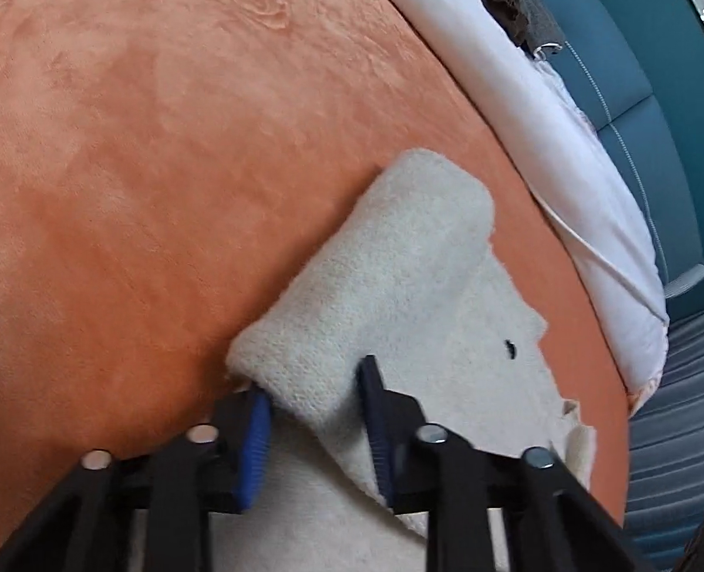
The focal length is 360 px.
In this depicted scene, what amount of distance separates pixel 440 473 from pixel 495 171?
48.5cm

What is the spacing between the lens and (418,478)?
2.82 inches

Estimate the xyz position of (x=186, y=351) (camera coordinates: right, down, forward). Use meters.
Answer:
(-0.055, 0.022, 0.111)

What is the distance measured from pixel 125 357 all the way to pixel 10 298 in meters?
0.043

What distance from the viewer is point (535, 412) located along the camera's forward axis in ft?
0.932

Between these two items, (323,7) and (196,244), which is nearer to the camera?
(196,244)

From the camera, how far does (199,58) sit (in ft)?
0.497

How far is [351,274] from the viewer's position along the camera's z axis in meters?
0.142

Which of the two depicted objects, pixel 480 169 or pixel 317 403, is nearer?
pixel 317 403

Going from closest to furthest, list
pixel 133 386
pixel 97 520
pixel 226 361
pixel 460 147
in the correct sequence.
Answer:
pixel 97 520, pixel 133 386, pixel 226 361, pixel 460 147

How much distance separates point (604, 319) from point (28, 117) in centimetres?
107.6

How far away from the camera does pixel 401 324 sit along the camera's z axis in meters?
0.159

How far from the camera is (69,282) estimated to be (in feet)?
0.285

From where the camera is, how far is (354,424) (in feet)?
0.396

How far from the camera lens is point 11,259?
73 millimetres

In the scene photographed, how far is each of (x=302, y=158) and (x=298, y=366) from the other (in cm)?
11.9

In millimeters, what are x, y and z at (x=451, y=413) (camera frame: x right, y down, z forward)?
(58, 73, 193)

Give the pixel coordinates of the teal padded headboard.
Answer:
(606, 37)
